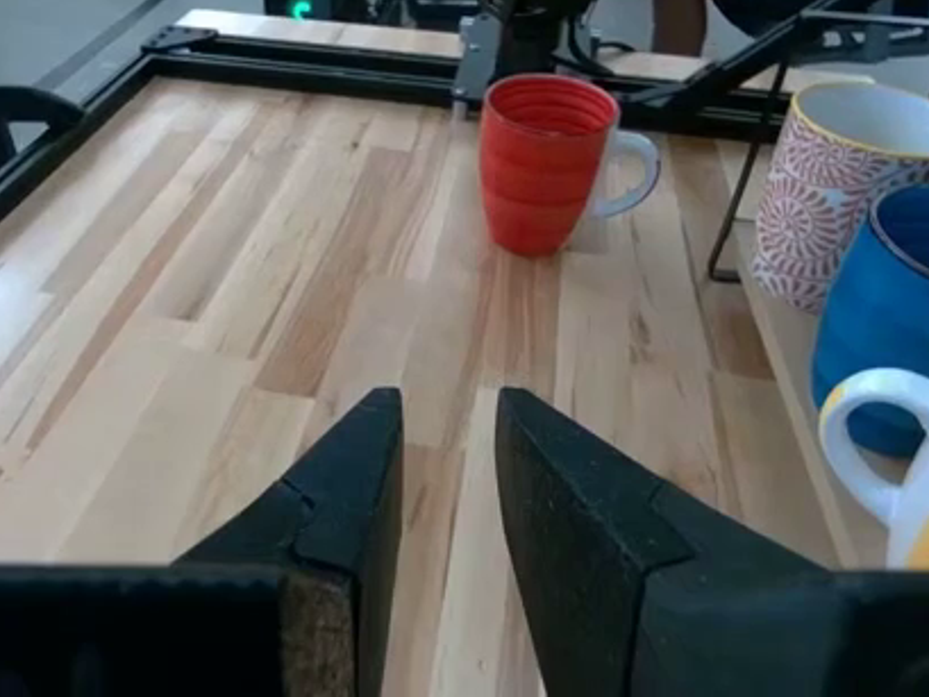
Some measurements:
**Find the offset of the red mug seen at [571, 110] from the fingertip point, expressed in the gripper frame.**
109 mm right / 4 mm up / 408 mm forward.

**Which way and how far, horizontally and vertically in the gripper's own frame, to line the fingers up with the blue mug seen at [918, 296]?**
199 mm right / 44 mm down.

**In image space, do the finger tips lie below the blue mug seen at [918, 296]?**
Yes.

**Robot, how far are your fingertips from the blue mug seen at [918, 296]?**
270 mm.

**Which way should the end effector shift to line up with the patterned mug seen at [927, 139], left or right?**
Right.

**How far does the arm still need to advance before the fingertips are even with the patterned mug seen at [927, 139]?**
280 mm.

